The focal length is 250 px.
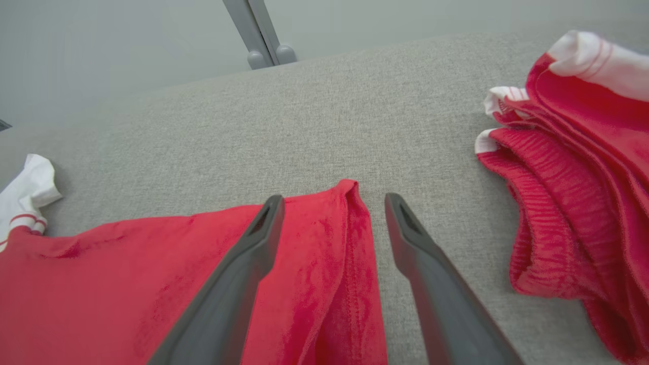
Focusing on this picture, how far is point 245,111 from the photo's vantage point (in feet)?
0.794

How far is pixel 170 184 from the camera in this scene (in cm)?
20.4

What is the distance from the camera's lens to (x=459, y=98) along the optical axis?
0.645 ft

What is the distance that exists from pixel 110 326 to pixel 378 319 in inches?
6.29

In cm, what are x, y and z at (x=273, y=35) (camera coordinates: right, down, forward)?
(-10.9, -31.1, 52.6)

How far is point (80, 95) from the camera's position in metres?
0.684

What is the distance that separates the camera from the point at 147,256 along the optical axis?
0.166m

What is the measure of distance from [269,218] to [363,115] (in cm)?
14.2

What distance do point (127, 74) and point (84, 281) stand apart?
66.4cm

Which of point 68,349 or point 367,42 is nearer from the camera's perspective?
point 68,349

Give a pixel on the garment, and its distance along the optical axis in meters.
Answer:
(127,284), 0.157 meters

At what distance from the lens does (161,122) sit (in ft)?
0.854

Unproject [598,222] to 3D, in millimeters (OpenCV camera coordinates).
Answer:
(112, 17, 97)

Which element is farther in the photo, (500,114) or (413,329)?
(500,114)

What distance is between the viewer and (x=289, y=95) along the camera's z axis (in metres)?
0.243

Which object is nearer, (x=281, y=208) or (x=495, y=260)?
(x=281, y=208)

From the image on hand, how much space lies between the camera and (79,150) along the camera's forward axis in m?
0.268

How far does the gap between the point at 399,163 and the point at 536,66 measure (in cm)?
8.9
